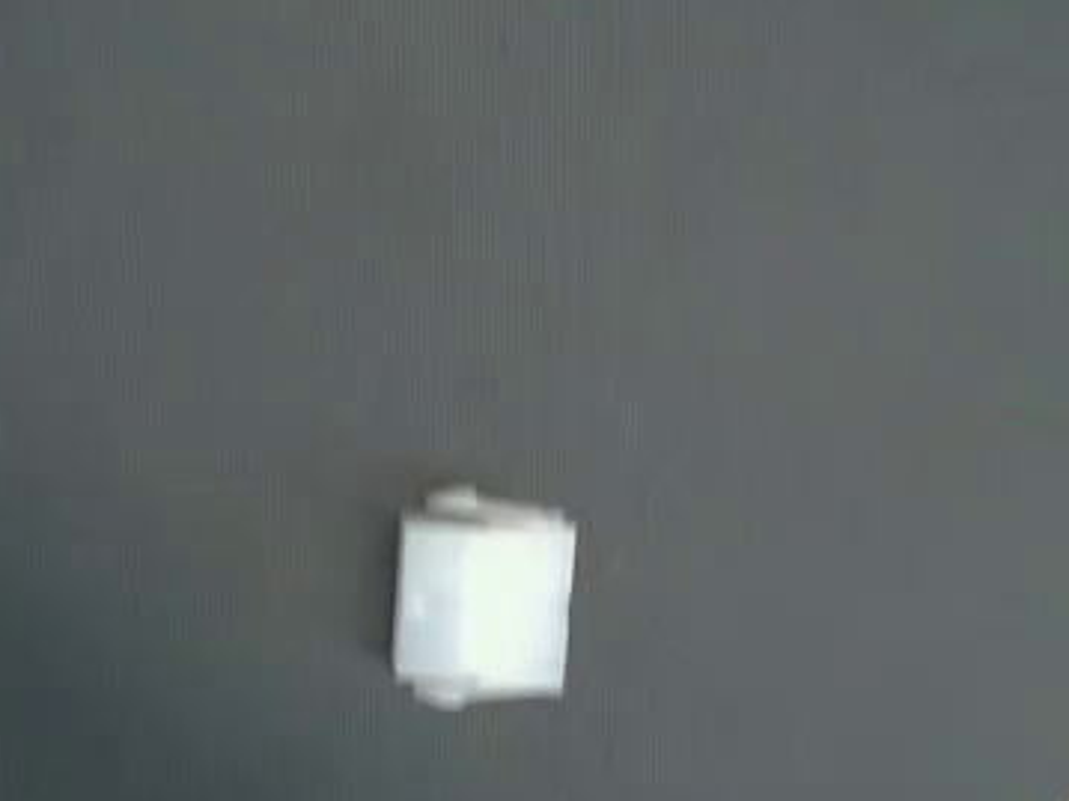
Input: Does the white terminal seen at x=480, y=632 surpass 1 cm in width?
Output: yes
